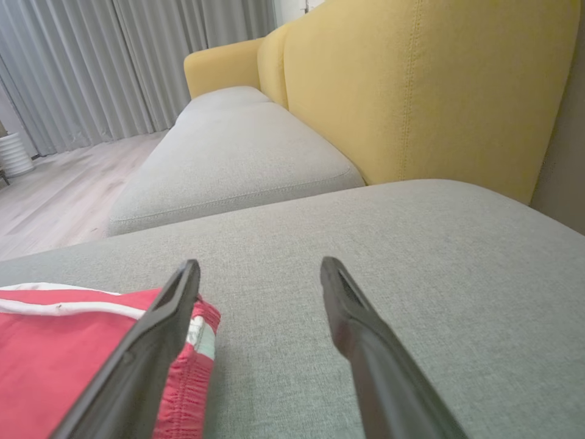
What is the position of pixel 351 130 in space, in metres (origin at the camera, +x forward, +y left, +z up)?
(0.709, -0.130, 0.197)

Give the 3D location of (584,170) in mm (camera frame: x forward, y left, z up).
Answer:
(554, -493, 82)

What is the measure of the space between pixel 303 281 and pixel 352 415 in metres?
0.117

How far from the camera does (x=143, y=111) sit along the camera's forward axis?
131.48 inches

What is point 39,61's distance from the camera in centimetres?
291.4

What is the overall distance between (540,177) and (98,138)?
3980 millimetres

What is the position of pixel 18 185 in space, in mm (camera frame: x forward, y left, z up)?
(2282, 2325, 302)

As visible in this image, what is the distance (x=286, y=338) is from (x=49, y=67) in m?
4.128

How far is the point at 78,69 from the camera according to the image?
9.933ft

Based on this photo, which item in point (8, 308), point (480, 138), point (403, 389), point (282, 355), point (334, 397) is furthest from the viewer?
point (480, 138)

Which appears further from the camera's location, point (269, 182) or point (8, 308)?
point (269, 182)

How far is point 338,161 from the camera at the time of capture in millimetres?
660

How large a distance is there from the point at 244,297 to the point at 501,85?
20.88 inches

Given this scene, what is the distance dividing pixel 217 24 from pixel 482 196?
3.514 meters

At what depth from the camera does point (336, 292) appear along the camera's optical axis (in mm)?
91

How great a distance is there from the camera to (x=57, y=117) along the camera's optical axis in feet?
10.410

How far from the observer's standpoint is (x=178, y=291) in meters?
0.088

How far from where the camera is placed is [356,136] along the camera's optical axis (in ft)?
2.247

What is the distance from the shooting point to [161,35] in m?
3.070

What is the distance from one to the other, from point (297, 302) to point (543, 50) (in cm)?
56.5

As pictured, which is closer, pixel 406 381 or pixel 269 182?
pixel 406 381

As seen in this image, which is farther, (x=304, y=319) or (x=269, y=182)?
(x=269, y=182)

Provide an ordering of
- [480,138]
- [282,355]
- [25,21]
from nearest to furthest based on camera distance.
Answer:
[282,355] < [480,138] < [25,21]
